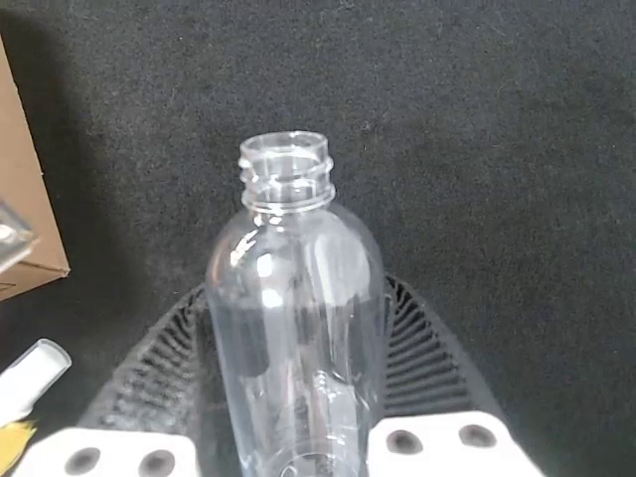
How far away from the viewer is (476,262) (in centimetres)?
20.3

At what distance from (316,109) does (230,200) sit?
61 mm

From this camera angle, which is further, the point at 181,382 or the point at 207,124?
the point at 207,124

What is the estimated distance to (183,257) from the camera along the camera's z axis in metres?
0.207

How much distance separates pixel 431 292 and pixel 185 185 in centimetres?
12.4

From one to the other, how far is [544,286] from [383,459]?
15.5cm

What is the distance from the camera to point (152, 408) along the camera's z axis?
0.088 meters

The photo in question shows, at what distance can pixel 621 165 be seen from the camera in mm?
210

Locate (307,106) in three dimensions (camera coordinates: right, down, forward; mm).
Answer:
(-2, -61, 220)

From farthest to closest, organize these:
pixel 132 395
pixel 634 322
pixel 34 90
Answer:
1. pixel 34 90
2. pixel 634 322
3. pixel 132 395

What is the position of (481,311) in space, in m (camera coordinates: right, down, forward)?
(0.075, 0.035, 0.199)

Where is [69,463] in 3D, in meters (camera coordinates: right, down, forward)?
(-0.040, 0.038, 0.074)

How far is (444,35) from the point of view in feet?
0.738

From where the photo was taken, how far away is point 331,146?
0.215 metres

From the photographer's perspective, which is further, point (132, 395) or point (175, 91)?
point (175, 91)

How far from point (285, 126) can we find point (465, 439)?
0.554 feet

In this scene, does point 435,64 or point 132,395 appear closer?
point 132,395

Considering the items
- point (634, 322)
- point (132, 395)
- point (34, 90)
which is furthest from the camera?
point (34, 90)

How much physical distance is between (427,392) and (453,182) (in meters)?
0.140

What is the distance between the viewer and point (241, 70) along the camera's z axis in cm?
22.4

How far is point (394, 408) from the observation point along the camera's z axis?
0.290ft

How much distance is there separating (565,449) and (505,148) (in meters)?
0.133

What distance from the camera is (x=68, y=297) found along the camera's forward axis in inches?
8.06
